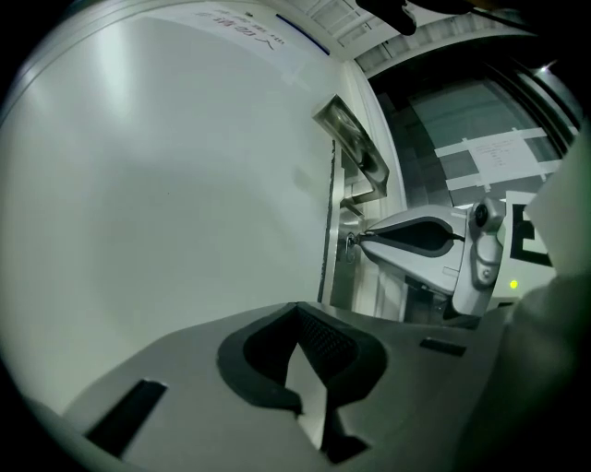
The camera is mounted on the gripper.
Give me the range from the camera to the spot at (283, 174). Around 12.4 centimetres
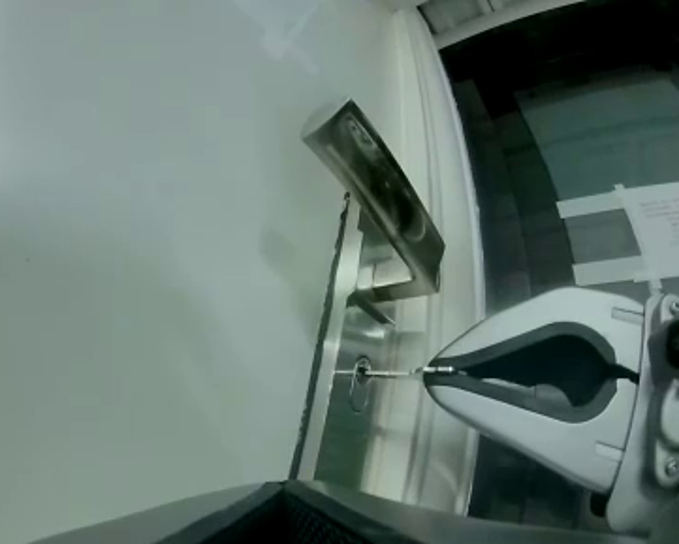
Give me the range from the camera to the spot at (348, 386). Around 16.6 centimetres
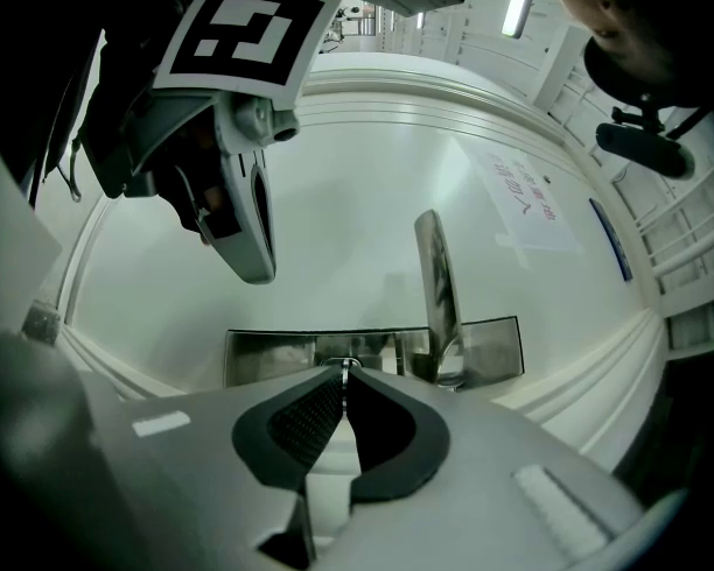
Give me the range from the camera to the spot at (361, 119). Around 30.7 centimetres
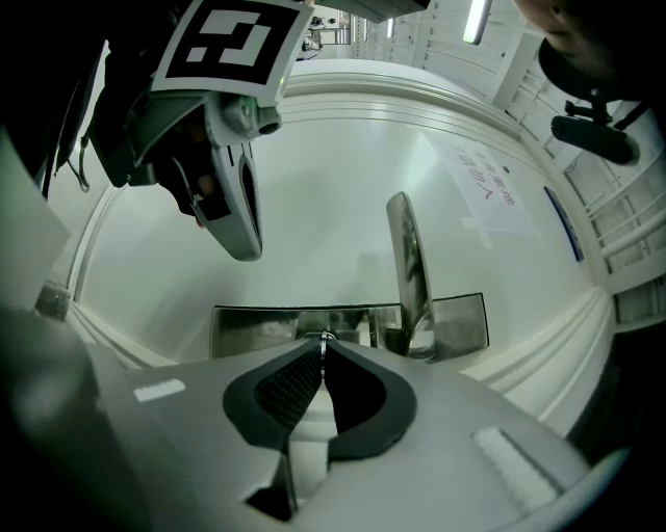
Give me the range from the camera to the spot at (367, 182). Around 22.0 centimetres
